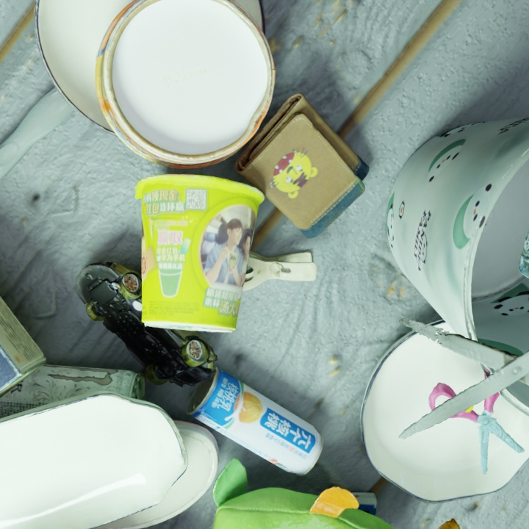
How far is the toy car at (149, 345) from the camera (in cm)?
63.7
